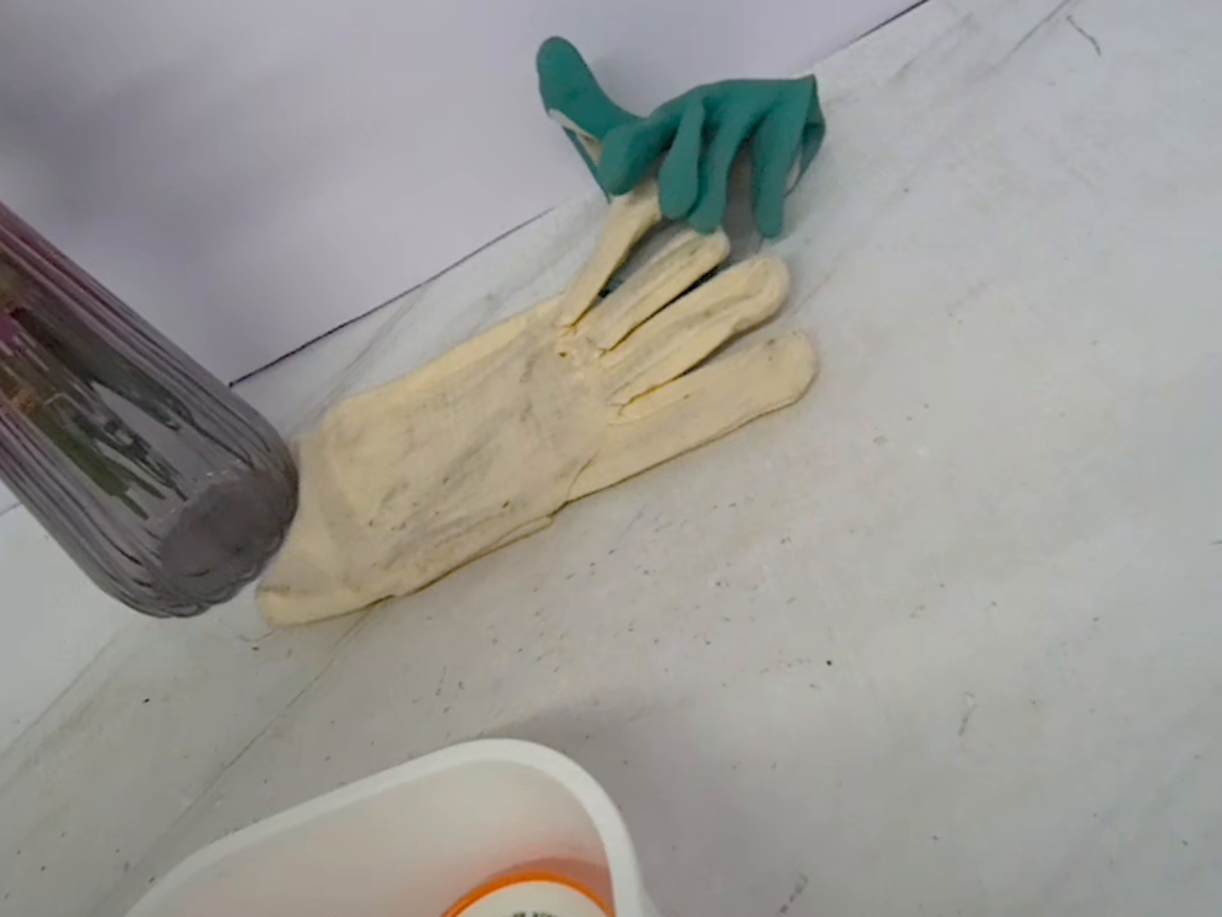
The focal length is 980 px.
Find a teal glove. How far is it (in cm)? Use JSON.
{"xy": [703, 126], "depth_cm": 40.4}
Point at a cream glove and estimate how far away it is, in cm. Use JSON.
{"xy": [441, 465], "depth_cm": 43.2}
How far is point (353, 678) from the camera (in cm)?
38.5
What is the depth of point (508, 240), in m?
0.527
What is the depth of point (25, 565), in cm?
54.7
